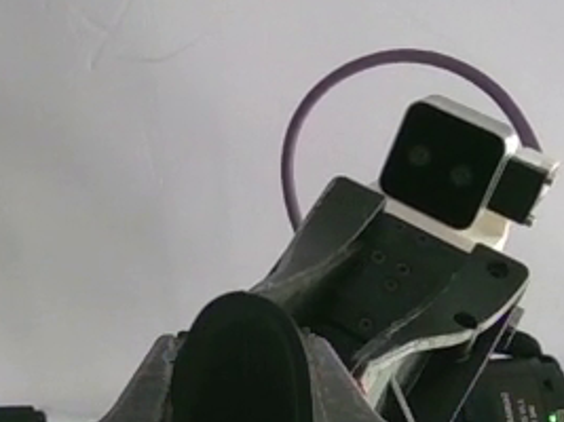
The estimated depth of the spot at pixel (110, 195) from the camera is 82.5 centimetres.
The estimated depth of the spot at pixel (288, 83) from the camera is 78.9 centimetres.
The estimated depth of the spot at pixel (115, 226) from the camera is 84.0 centimetres.
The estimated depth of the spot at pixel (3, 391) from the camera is 92.2 centimetres.
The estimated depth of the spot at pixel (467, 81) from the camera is 80.1 centimetres.
